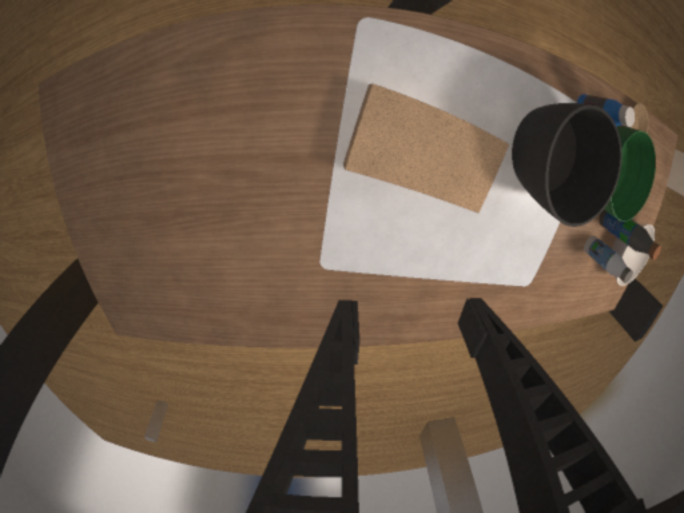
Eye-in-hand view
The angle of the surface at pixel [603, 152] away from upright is 6°.
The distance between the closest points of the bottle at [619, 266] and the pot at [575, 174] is 7 inches.
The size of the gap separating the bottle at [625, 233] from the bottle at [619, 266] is 1 inch.
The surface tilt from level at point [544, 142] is 89°.
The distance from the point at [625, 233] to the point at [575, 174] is 7 inches.
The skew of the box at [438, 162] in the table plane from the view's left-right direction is 17°.
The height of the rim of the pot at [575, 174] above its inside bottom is 4 inches.
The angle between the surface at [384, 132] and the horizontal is 0°.
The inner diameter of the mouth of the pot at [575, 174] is 7 inches.
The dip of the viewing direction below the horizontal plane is 58°.
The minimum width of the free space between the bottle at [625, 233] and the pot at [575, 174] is 6 inches.
